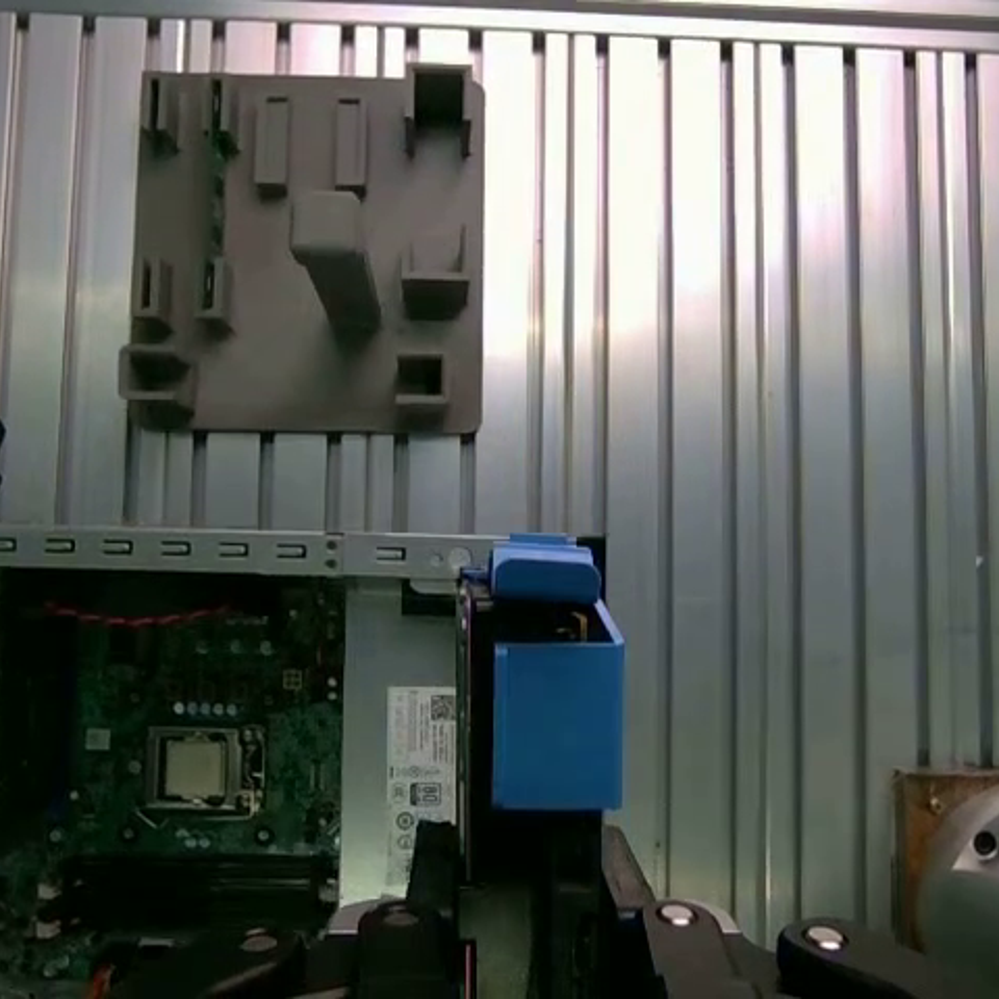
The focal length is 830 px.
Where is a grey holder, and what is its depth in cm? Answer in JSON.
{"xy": [306, 234], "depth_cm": 34.9}
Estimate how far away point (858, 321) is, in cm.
51.0
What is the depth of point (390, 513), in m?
0.487
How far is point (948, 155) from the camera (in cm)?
51.9
